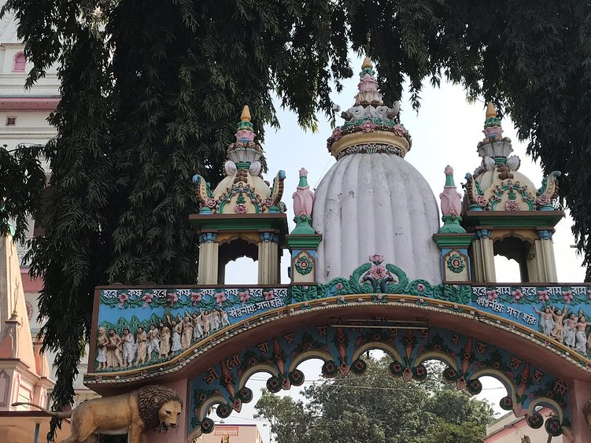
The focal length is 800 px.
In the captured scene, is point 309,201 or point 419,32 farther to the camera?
point 419,32

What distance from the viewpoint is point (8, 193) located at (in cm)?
1310

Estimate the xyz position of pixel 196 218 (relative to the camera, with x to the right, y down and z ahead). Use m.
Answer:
(-1.27, -0.04, 10.17)

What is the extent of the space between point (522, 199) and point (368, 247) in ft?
6.78

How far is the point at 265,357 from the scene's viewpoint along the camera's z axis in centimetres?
960

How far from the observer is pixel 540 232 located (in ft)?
33.8

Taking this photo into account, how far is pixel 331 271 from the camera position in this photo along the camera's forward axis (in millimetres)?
10055

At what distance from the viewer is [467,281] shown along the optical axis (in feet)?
30.7

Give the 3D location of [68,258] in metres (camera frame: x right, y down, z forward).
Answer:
(-3.34, 0.54, 11.67)

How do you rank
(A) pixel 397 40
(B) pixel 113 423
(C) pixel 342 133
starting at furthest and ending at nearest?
(A) pixel 397 40 > (C) pixel 342 133 > (B) pixel 113 423

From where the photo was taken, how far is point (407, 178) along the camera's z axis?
1085 cm

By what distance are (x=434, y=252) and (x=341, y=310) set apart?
170 cm

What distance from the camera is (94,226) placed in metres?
11.6

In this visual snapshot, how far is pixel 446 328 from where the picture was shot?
9.54 metres

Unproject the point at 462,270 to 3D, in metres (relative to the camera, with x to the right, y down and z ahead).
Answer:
(2.02, 0.59, 9.74)

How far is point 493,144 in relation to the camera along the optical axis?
10.9m

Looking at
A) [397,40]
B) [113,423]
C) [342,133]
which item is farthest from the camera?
[397,40]

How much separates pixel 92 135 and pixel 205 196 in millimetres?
2673

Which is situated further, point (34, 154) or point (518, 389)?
point (34, 154)

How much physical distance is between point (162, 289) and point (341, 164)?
3.25 m

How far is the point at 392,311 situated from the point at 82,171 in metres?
5.35

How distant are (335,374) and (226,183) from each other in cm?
285

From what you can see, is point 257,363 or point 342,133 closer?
point 257,363
